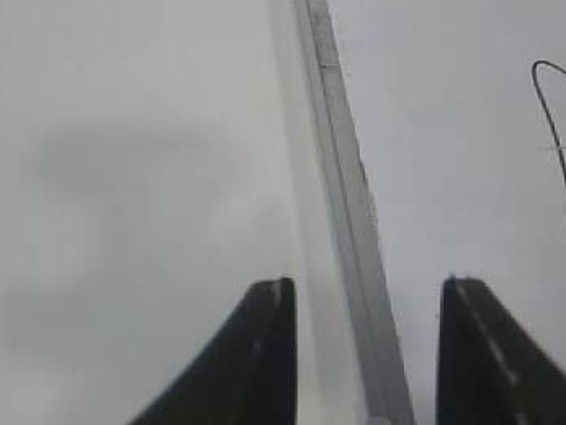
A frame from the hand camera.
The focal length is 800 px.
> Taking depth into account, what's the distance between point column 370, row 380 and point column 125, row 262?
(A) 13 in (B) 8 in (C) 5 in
(C)
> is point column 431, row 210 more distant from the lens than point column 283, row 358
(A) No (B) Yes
(B)
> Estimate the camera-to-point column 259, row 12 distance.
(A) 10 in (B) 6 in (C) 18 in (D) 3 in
(C)
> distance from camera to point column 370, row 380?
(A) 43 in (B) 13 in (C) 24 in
(B)
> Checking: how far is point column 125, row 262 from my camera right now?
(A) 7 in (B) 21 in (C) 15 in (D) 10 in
(C)
